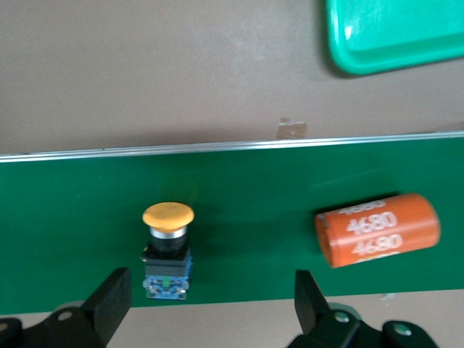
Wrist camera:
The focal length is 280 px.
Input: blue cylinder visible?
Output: No
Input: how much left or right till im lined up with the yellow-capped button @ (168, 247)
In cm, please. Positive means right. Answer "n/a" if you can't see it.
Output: -4.1
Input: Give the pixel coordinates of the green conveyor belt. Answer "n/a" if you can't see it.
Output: (253, 210)
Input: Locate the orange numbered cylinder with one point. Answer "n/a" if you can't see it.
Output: (376, 229)
